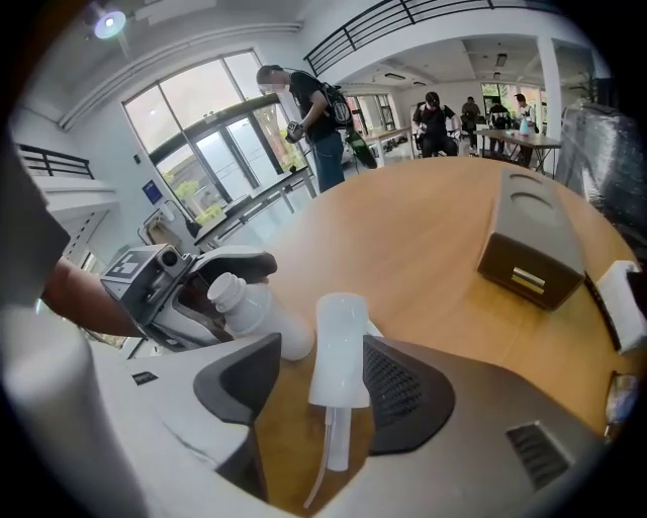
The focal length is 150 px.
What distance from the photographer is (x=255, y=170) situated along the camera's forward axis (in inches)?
168.93

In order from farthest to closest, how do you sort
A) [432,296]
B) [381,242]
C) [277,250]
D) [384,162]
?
1. [384,162]
2. [277,250]
3. [381,242]
4. [432,296]

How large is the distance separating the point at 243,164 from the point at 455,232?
5.44m

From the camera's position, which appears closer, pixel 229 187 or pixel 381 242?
pixel 381 242

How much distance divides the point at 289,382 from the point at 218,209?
515.1 centimetres

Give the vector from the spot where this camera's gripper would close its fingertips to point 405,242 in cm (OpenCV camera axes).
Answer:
(17.9, -8.5, 18.7)

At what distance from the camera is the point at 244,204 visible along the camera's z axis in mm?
1393

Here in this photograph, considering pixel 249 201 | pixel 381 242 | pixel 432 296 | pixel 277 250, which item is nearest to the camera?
pixel 432 296

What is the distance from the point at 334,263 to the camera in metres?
0.33

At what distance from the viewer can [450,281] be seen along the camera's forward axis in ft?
0.65

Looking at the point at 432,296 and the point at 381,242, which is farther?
the point at 381,242

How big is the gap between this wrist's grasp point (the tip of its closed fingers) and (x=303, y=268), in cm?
26.0

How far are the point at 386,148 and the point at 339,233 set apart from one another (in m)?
7.65

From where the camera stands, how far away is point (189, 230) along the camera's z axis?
3.27 meters

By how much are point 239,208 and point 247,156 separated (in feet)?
13.21

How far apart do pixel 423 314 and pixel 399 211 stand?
279mm

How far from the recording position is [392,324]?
0.649 ft

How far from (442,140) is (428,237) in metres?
2.89

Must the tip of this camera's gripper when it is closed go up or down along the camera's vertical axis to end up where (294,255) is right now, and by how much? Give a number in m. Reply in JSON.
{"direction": "up", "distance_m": 0.059}

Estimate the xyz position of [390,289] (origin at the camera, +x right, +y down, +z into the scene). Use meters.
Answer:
(0.112, 0.053, 0.237)

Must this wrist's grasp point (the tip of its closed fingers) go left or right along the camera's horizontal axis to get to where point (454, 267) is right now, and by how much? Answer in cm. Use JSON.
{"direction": "right", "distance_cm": 22.8}

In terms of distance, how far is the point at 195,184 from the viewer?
331.8cm

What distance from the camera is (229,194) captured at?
4062 mm

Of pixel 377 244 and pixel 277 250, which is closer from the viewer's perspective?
pixel 377 244

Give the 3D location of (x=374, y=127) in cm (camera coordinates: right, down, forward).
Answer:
(272.6, -685.8, 640.9)

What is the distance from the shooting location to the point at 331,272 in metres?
0.32

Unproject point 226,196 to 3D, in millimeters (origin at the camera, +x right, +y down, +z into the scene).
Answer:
(-2923, -1853, 4023)
